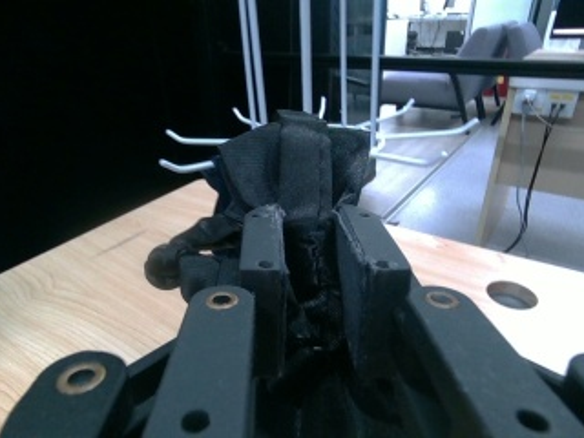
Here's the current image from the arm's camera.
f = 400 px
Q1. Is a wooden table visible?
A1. Yes

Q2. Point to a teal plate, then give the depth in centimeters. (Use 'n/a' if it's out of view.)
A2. n/a

